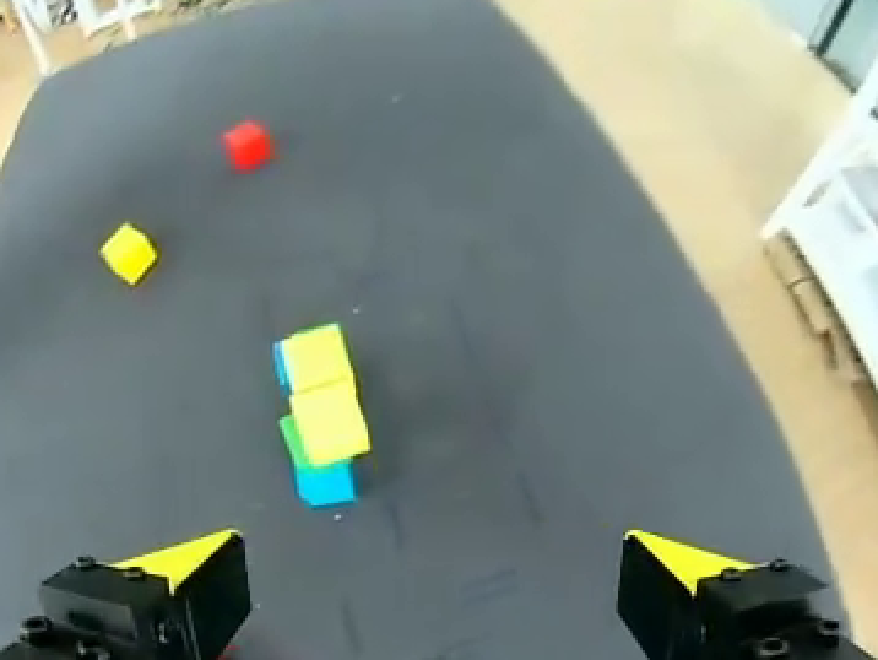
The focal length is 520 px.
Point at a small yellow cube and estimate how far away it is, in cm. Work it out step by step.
Position in the image: (315, 352)
Edges: (286, 365), (346, 351)
Apparent size = √((346 − 286)² + (365 − 351)²) = 62 px
Actual size ≈ 3.2 cm
Distance from the camera = focal length × actual size ÷ apparent size = 520 × 3.2 ÷ 62 = 26.8 cm
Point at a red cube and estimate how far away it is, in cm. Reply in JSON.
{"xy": [248, 143], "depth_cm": 41.6}
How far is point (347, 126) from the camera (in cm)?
46.2
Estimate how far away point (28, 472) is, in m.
0.293
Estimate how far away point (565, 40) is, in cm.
182.6
